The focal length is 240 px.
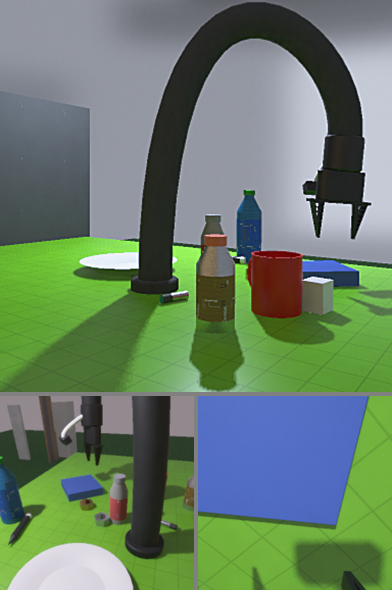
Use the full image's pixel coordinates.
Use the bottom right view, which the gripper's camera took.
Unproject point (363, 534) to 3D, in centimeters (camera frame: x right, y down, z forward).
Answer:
(6.0, 3.7, 21.9)

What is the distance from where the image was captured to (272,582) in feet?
0.79

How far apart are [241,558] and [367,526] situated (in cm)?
12.0

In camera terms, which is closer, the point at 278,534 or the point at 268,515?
the point at 268,515

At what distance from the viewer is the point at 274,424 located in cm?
14.3

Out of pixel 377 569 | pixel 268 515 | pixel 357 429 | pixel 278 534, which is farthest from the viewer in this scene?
pixel 377 569

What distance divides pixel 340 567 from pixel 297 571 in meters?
0.04

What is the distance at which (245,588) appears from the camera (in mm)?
243

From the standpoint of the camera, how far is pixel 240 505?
166 millimetres

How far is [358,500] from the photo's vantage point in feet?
0.67

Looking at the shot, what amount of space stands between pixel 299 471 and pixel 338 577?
0.14 meters

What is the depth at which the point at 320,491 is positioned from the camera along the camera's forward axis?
0.539 ft

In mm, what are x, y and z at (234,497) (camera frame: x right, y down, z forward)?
(-43, 3, 163)

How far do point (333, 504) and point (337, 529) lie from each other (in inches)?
2.06

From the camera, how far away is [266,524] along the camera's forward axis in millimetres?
209

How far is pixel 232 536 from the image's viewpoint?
0.702 feet
